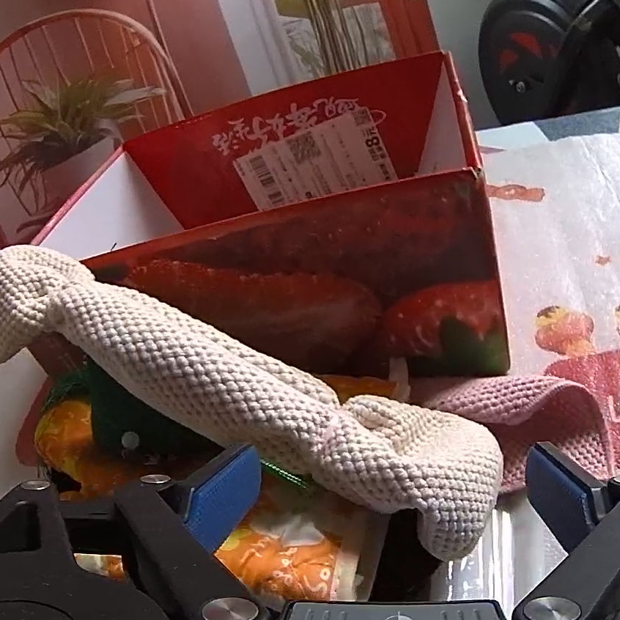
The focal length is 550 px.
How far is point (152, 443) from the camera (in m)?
0.22
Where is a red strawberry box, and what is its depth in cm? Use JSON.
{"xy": [317, 221], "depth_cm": 24.3}
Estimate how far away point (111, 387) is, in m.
0.22
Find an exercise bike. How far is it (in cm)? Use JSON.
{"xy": [562, 43], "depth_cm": 96.9}
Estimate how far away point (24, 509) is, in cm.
7.4
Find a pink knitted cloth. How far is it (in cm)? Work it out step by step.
Position in the image: (525, 410)
Edges: (510, 376), (515, 489)
Size in pixels = √((515 − 510)² + (489 − 376)²) = 113 px
True size ≈ 5.4 cm
Distance from the camera = focal length × true size / size in pixels = 550 × 5.4 / 113 = 26.3 cm
